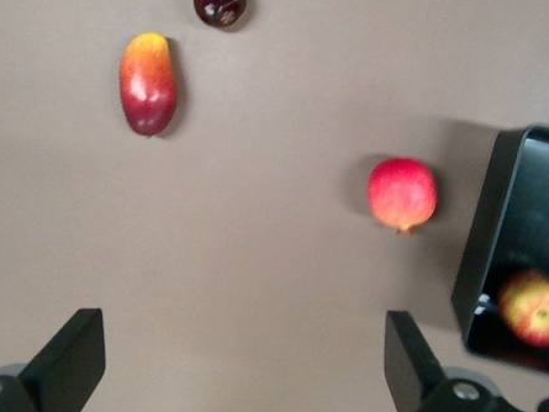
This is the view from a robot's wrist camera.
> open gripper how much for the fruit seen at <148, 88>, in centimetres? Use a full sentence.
From the image, the width of the fruit seen at <148, 88> is estimated at 6.3cm.
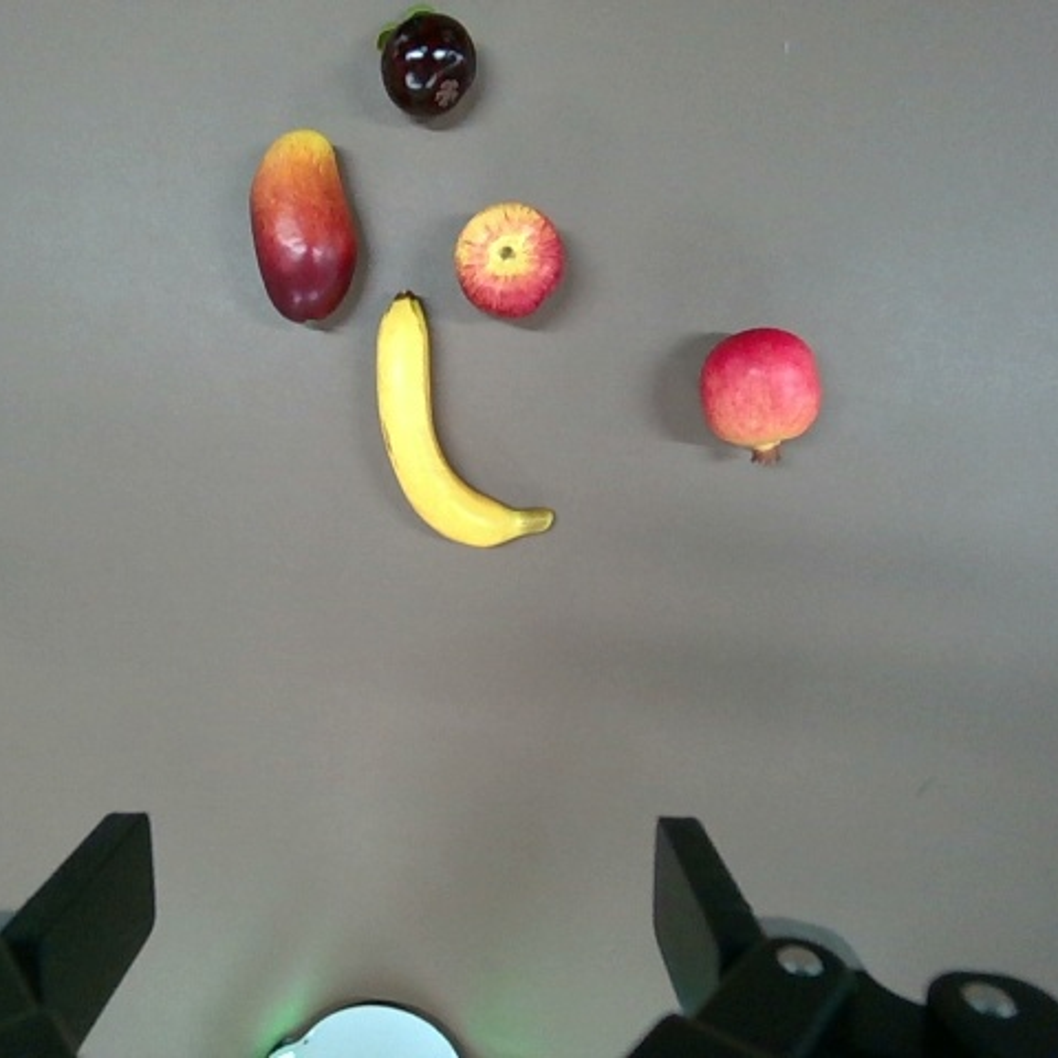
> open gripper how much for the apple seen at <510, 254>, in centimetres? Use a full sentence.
From the image, the width of the apple seen at <510, 254> is estimated at 7.0cm.
